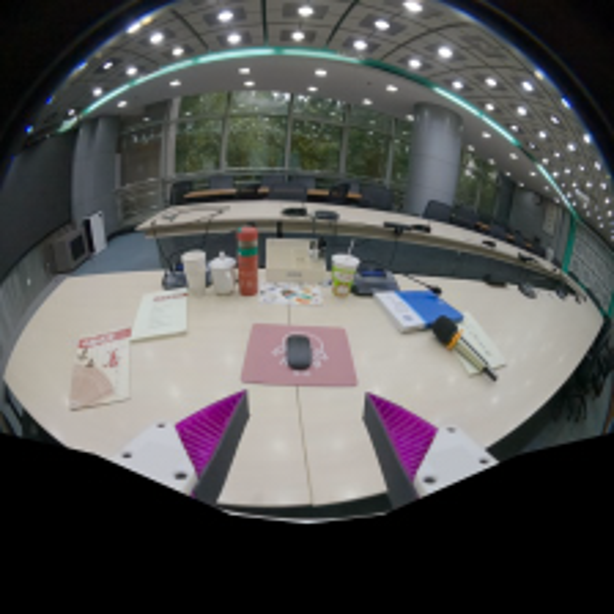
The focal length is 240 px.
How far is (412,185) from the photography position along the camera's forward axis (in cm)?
371.0

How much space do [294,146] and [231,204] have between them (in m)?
3.30

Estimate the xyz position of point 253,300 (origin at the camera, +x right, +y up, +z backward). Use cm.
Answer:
(-17.5, 2.0, -76.9)

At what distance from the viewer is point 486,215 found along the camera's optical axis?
6233mm

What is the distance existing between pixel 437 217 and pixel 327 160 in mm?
2892

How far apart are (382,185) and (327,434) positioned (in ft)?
20.29

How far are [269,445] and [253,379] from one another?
6.33 inches

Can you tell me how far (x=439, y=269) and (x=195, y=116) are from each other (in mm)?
5777

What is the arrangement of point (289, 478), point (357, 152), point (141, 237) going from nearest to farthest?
point (289, 478) < point (141, 237) < point (357, 152)

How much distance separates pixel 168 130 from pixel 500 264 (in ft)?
25.01

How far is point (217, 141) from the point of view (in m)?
3.94

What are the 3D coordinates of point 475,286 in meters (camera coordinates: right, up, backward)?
(0.921, 0.108, -1.074)

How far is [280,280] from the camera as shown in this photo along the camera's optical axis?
87.9 cm

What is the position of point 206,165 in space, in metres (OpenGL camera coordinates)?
(-2.169, 3.030, -4.191)

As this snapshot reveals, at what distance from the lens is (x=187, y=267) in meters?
0.69

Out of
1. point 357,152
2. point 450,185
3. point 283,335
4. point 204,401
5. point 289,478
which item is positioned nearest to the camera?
point 289,478

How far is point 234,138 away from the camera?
4002 millimetres

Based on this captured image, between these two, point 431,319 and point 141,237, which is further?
point 141,237

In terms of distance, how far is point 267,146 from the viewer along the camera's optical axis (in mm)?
4291

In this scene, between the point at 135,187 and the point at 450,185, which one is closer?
the point at 450,185

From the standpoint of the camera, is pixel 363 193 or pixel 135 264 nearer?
pixel 135 264

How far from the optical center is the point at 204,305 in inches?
28.16

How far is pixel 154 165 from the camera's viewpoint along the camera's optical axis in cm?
364.3
